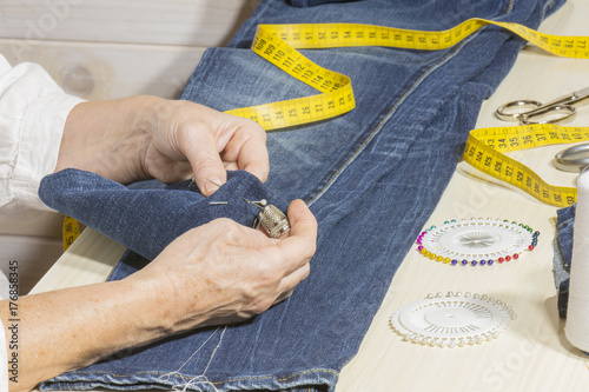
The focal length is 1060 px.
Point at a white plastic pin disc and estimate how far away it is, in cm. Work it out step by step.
Pixel: (452, 320)
Opposite edges: (391, 323), (515, 317)
Span in the image = √((515 − 391)² + (323 − 317)²) = 124 px
Physical span ≈ 7.6 cm
Depth = focal length × physical span ÷ span in the image = 1060 × 7.6 ÷ 124 = 65.0 cm
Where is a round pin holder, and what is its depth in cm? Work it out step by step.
Pixel: (476, 241)
Opposite edges: (417, 244), (537, 239)
Span in the image = √((537 − 417)² + (244 − 239)²) = 120 px
Physical span ≈ 8.2 cm
Depth = focal length × physical span ÷ span in the image = 1060 × 8.2 ÷ 120 = 72.4 cm
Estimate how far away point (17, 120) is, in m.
0.845
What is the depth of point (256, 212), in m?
0.722
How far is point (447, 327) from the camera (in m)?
0.643
